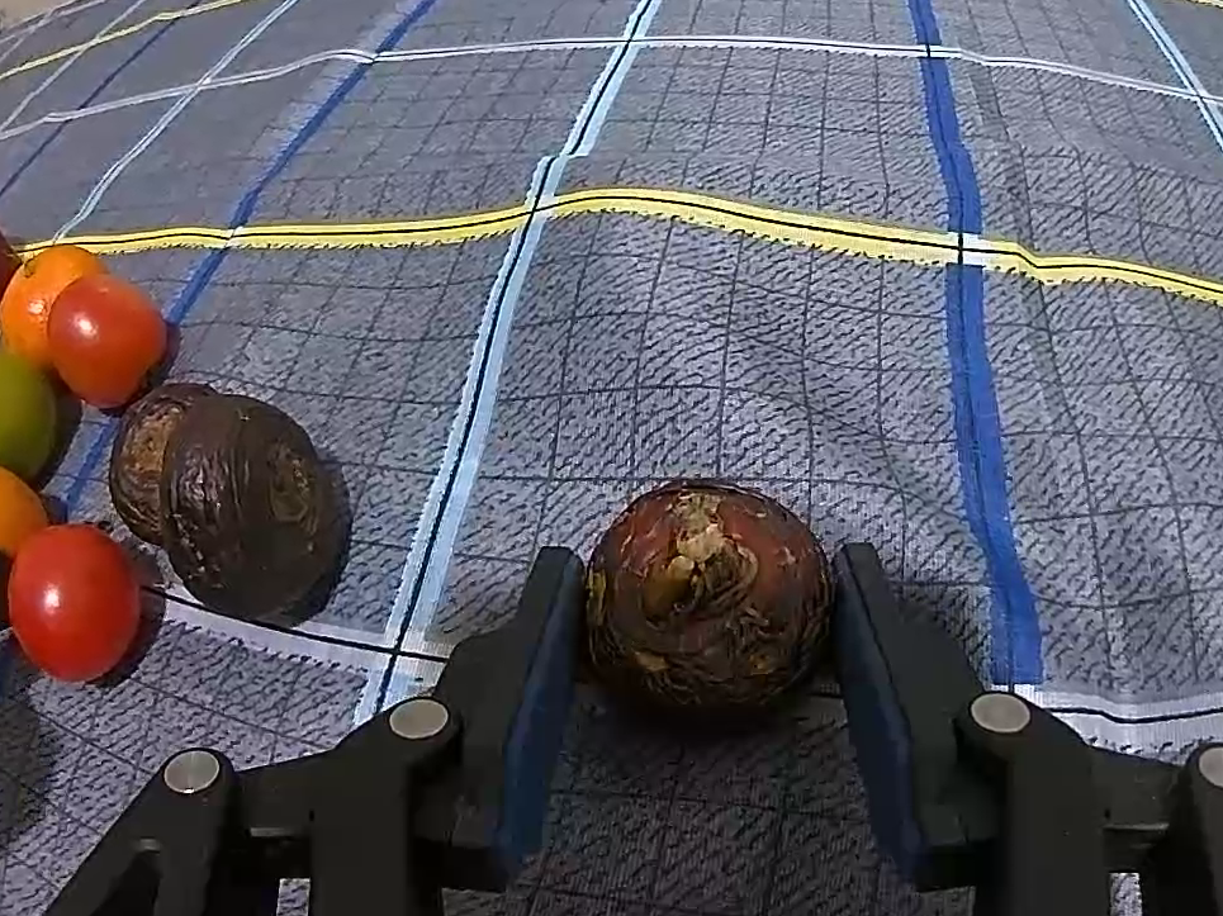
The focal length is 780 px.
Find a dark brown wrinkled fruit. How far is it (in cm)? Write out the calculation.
Pixel: (710, 592)
Opposite edges: (586, 599), (830, 599)
Size in the image = 830 - 586 = 244 px
Actual size ≈ 3.5 cm
Depth = focal length · actual size / size in the image = 780 · 3.5 / 244 = 11.2 cm
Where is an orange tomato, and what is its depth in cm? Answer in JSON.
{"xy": [42, 278], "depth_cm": 15.6}
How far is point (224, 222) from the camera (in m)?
0.209
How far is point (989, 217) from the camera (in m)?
0.184
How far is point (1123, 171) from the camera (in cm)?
19.6
